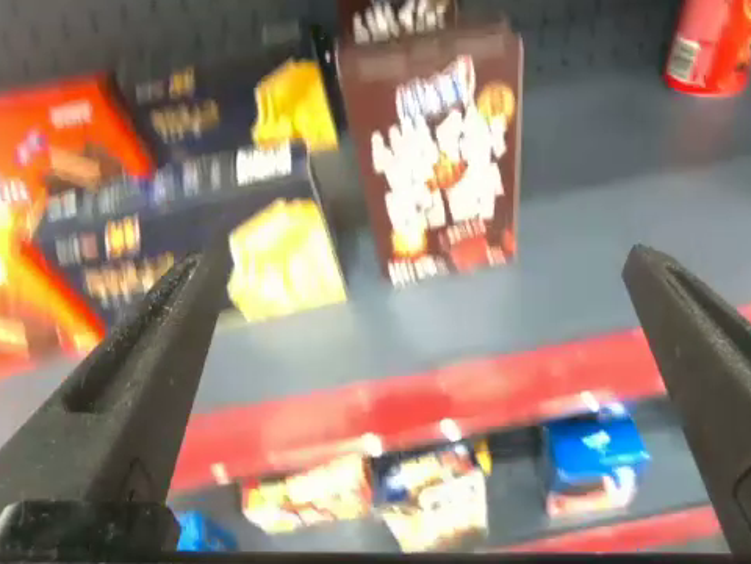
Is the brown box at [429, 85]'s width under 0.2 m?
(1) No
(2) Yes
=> 2
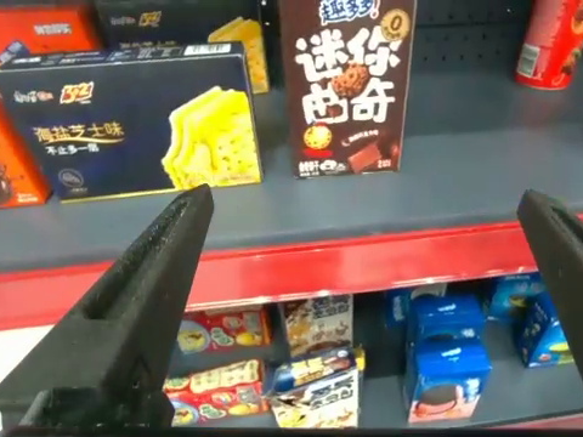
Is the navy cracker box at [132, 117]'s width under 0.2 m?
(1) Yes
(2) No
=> 1
